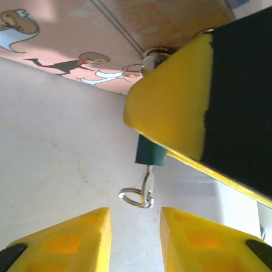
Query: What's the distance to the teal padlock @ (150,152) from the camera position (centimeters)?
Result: 8
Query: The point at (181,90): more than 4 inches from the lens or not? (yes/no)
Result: No.
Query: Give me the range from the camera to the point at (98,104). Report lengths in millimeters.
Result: 140
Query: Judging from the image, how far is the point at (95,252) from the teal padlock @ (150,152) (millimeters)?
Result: 38
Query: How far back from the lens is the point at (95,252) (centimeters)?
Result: 6
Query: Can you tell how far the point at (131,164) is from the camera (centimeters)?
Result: 16
